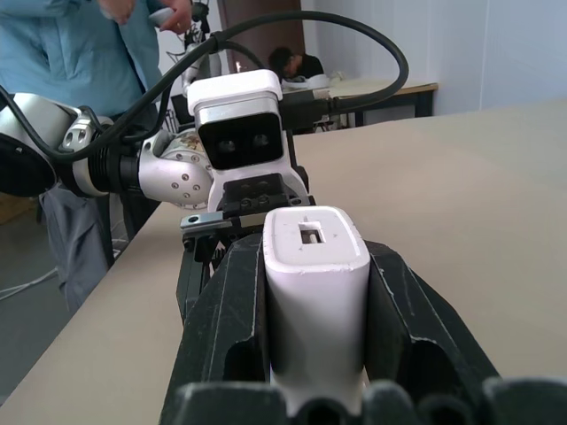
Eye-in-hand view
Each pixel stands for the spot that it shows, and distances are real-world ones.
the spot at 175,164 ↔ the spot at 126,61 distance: 33.9 inches
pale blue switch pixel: Not in frame
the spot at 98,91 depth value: 36.1 inches
